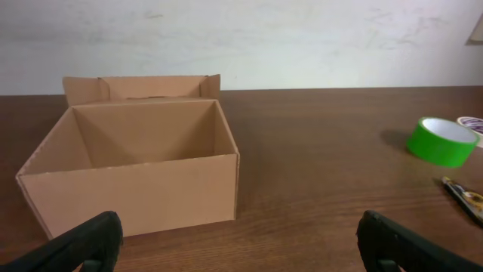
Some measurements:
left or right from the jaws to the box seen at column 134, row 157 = left
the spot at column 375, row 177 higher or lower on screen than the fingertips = higher
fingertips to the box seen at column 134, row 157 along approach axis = 9.6 inches
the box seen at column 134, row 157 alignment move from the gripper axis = left: 6.4 inches, down: 4.6 inches
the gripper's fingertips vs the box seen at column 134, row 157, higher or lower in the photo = lower
